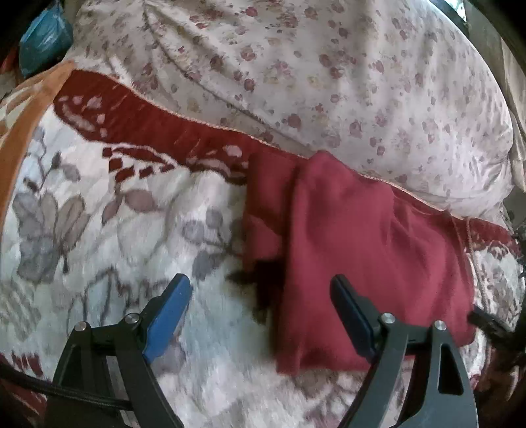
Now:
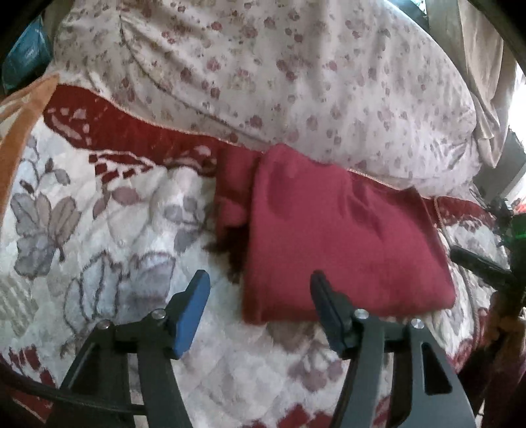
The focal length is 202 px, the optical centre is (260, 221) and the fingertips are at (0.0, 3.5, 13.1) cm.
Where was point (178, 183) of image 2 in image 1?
[201, 192]
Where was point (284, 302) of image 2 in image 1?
[319, 348]
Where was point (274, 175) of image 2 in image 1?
[314, 185]
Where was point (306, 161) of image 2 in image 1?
[348, 171]
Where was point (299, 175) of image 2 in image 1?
[341, 187]
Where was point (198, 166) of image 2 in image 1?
[226, 170]
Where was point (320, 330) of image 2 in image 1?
[344, 375]
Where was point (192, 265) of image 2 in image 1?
[212, 298]
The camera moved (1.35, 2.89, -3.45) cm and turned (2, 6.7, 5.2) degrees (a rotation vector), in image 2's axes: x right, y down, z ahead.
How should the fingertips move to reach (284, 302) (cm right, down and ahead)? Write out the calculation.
Same point in image 1: (319, 348)
Lens distortion: too large to triangulate
Estimated depth ≈ 14.9 cm
Right of the camera ≈ 1.9 cm
Down from the camera ≈ 6.3 cm
From the fingertips = (right, down, depth) - fingertips = (1.9, 6.3, 14.9) - (0.0, 3.5, 13.1) = (1.9, 2.8, 1.8) cm
Between the fingers? no
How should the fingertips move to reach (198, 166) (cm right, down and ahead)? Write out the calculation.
Same point in image 1: (226, 170)
Lens distortion: too large to triangulate
Estimated depth ≈ 26.6 cm
Right of the camera ≈ -8.7 cm
Down from the camera ≈ -7.6 cm
From the fingertips = (right, down, depth) - fingertips = (-8.7, -7.6, 26.6) - (0.0, 3.5, 13.1) = (-8.7, -11.1, 13.5) cm
Between the fingers? no
